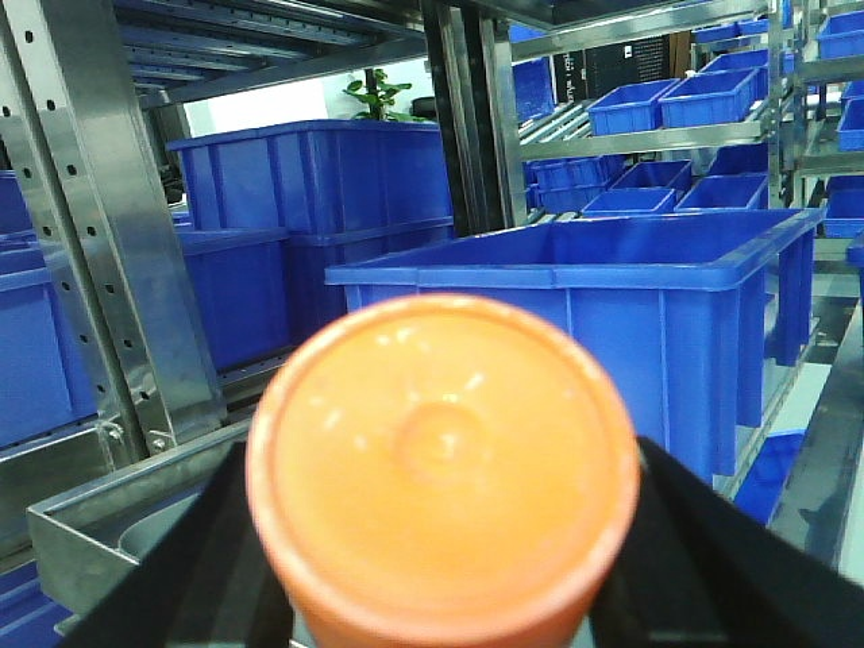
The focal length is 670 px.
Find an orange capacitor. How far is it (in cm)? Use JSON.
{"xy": [444, 461], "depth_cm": 8.6}
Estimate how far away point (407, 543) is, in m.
0.079
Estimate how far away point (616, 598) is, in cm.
8.6
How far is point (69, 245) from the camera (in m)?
0.559
